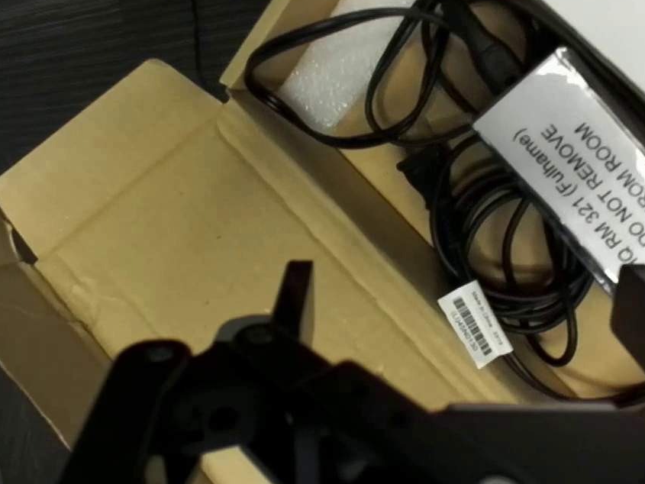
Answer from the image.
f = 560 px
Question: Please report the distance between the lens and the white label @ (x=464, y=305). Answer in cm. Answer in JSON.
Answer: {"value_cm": 22.9}

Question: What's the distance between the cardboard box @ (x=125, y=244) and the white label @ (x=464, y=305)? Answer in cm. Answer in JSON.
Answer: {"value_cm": 16.4}

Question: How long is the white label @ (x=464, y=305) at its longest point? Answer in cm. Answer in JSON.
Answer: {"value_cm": 3.2}

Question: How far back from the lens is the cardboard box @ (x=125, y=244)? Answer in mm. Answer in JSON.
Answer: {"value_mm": 273}

